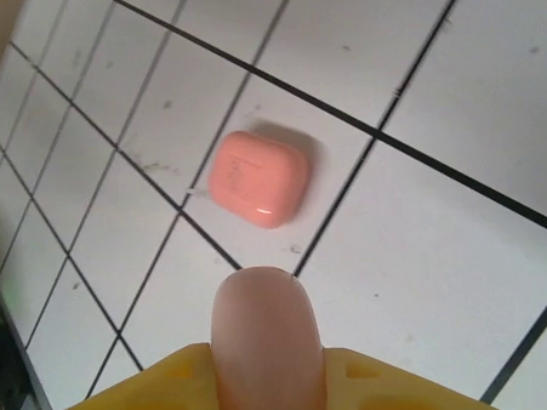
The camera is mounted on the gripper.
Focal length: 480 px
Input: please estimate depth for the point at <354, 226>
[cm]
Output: 23 centimetres.
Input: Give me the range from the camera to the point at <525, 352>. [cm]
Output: 17 centimetres.
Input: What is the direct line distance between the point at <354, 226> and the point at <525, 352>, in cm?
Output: 9 centimetres.
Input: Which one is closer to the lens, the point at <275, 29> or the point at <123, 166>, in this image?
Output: The point at <275, 29>.
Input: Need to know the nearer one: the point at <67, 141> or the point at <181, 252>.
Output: The point at <181, 252>.
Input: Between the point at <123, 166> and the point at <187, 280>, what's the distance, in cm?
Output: 12 centimetres.
